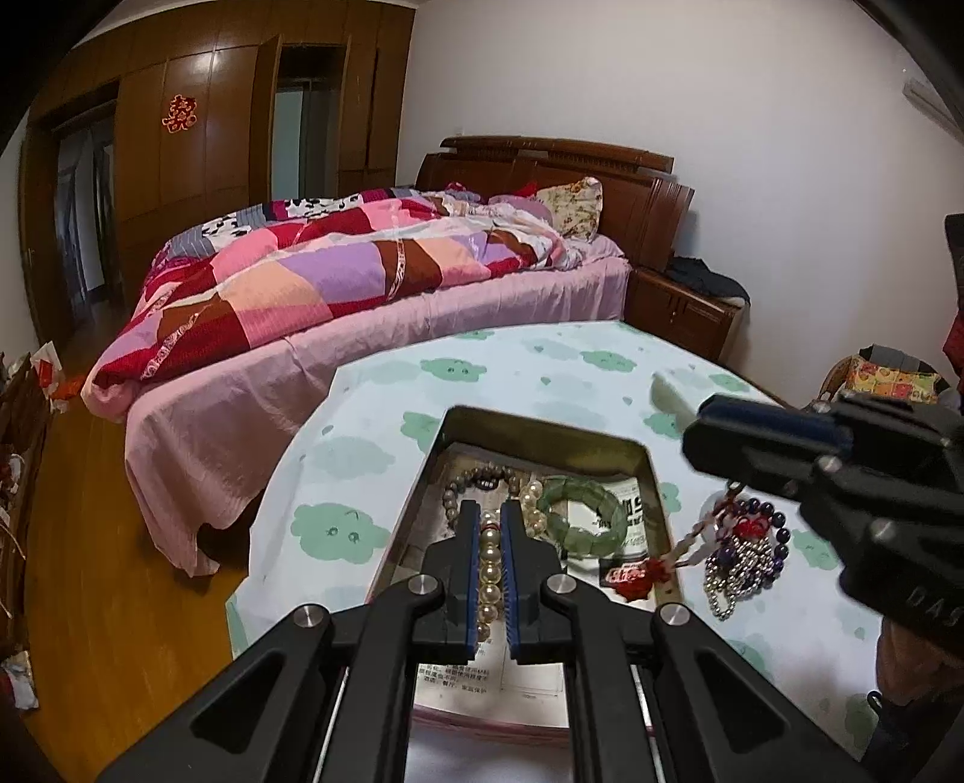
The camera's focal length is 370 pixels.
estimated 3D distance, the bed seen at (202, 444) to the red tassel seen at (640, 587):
76.7 cm.
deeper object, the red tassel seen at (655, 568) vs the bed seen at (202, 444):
The bed.
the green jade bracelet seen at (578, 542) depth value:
20.1 cm.
